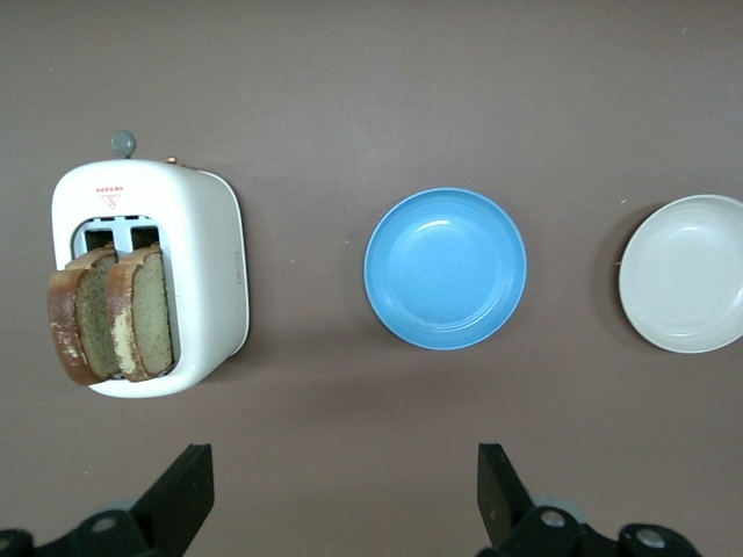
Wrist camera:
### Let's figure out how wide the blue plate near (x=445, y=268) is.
0.201 meters

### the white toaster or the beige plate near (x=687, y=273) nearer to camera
The white toaster

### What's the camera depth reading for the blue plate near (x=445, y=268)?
0.568 meters

